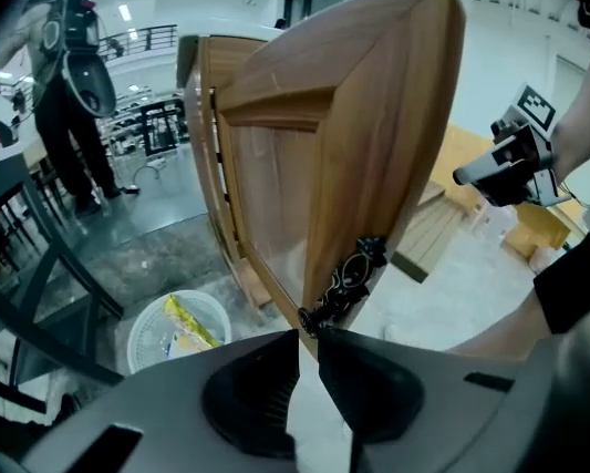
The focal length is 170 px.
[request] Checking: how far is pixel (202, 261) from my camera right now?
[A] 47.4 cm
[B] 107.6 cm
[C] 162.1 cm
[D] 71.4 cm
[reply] [D] 71.4 cm
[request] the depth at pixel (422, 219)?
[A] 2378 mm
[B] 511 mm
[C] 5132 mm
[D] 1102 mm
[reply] [D] 1102 mm
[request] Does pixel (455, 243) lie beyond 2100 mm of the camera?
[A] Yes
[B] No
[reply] [B] No
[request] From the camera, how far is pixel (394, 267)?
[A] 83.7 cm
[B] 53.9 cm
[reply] [A] 83.7 cm
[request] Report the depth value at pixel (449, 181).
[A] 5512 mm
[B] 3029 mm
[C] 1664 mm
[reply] [C] 1664 mm
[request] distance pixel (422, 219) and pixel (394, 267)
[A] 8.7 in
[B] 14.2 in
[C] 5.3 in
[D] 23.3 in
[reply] [D] 23.3 in
